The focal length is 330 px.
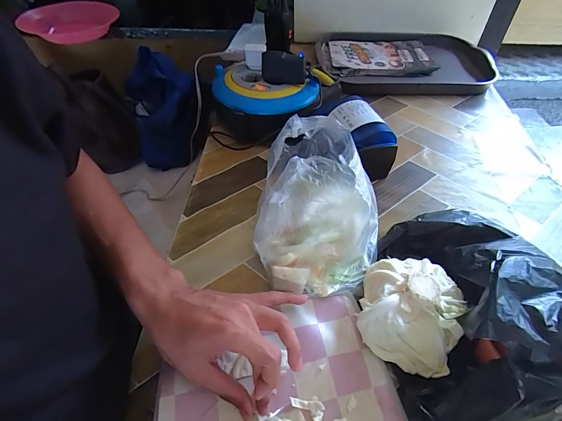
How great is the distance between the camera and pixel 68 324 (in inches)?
9.84

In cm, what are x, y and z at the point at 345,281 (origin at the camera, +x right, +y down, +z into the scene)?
(7.6, 8.2, 37.1)

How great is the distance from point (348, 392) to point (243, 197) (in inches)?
11.39

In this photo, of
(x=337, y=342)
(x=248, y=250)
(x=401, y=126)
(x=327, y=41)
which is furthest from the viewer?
(x=327, y=41)

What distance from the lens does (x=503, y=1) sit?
34.62 inches

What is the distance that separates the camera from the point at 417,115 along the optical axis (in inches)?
25.02

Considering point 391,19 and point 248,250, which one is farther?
point 391,19

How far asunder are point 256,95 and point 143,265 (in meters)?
0.327

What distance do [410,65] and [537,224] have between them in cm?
47.5

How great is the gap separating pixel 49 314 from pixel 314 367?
221 millimetres

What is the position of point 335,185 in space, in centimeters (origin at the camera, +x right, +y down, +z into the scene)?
(5.7, -2.5, 32.8)

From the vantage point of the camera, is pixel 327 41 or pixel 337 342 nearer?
pixel 337 342

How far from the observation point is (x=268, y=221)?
1.267ft

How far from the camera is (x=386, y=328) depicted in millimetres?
298

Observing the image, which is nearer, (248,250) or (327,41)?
(248,250)

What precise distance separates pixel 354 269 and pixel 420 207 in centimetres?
17.3

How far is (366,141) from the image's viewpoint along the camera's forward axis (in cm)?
44.6

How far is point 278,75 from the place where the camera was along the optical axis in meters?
0.543

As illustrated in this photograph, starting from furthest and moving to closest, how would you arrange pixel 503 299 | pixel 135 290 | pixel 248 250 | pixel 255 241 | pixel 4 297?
pixel 248 250
pixel 255 241
pixel 135 290
pixel 503 299
pixel 4 297

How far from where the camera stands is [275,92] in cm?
52.8

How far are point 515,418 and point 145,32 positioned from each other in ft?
3.393

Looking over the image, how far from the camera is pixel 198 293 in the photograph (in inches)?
11.81

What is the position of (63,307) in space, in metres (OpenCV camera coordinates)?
(-0.148, 0.067, 0.242)
